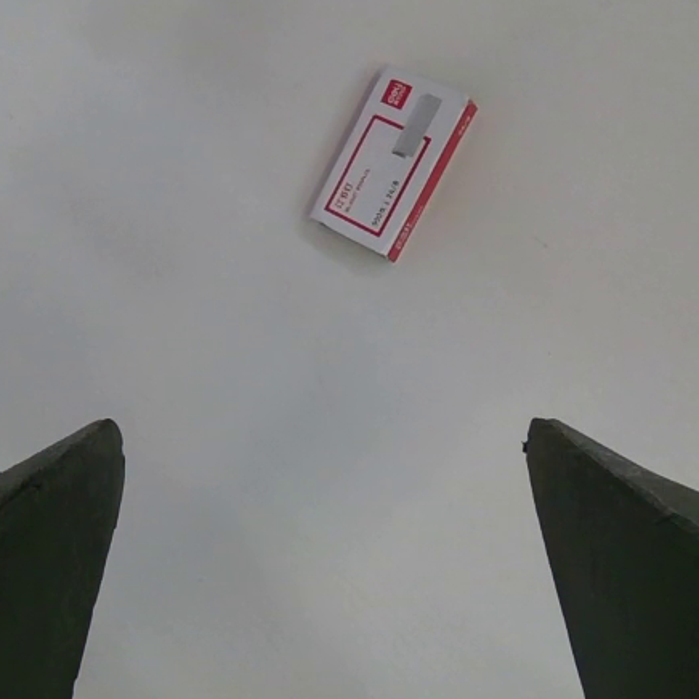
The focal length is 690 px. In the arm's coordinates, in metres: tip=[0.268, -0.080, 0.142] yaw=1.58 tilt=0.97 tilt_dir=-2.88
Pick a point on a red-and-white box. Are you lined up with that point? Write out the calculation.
Red-and-white box: pixel (416, 114)
Where the gripper would land, going straight down: (442, 415)
Gap right in the image ≈ -0.007 m
Gap up in the image ≈ 0.117 m
Image right, in the arm's axes = (cos(yaw), sin(yaw)) = (cos(1.58), sin(1.58)) = (-0.009, 1.000)
Image up, in the arm's axes = (-sin(yaw), cos(yaw)) = (-1.000, -0.009)
Move = gap right × image right + gap up × image up = -0.007 × (-0.009, 1.000) + 0.117 × (-1.000, -0.009) = (-0.117, -0.008) m
Target = tip + move = (0.268, -0.080) + (-0.117, -0.008) = (0.151, -0.088) m
Length of the move = √((-0.117)² + (-0.008)²) = 0.117 m
Lined up (within 0.02 m)? 0.117 ≥ 0.02, so no
